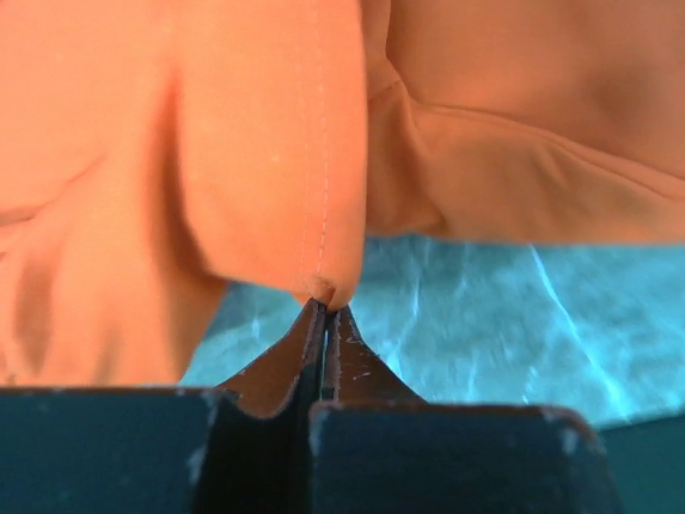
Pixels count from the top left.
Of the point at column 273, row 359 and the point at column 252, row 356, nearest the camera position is the point at column 273, row 359.
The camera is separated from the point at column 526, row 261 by 169 mm.
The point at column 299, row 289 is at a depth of 163 mm.
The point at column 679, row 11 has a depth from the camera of 128 mm.
